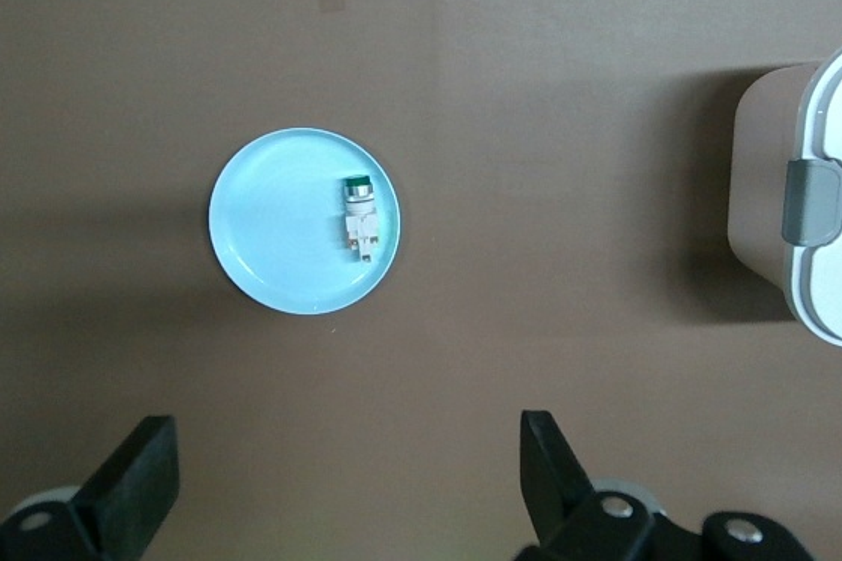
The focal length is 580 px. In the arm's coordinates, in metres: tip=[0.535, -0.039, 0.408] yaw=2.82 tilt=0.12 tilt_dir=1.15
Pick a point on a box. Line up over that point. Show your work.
Box: pixel (835, 215)
Where the gripper would land: (382, 184)
Offset right in the image ≈ 0.334 m
Offset up in the image ≈ -0.004 m
Image right, in the arm's axes = (cos(yaw), sin(yaw)) = (cos(2.82), sin(2.82)) = (-0.949, 0.316)
Image up, in the arm's axes = (-sin(yaw), cos(yaw)) = (-0.316, -0.949)
Move = offset right * image right + offset up * image up = 0.334 * (-0.949, 0.316) + (-0.004) * (-0.316, -0.949) = (-0.316, 0.109) m
Target = tip + move = (0.535, -0.039) + (-0.316, 0.109) = (0.219, 0.070) m
Distance to move = sqrt((-0.316)^2 + 0.109^2) = 0.334 m
Lined up before moving (within 0.02 m)? 0.334 >= 0.02, so no
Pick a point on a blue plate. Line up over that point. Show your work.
Blue plate: pixel (271, 245)
Where the gripper would land: (382, 184)
Offset right in the image ≈ -0.112 m
Offset up in the image ≈ -0.062 m
Image right, in the arm's axes = (cos(yaw), sin(yaw)) = (cos(2.82), sin(2.82)) = (-0.949, 0.316)
Image up, in the arm's axes = (-sin(yaw), cos(yaw)) = (-0.316, -0.949)
Move = offset right * image right + offset up * image up = -0.112 * (-0.949, 0.316) + (-0.062) * (-0.316, -0.949) = (0.126, 0.023) m
Target = tip + move = (0.535, -0.039) + (0.126, 0.023) = (0.661, -0.016) m
Distance to move = sqrt(0.126^2 + 0.023^2) = 0.128 m
Lined up before moving (within 0.02 m)? 0.128 >= 0.02, so no
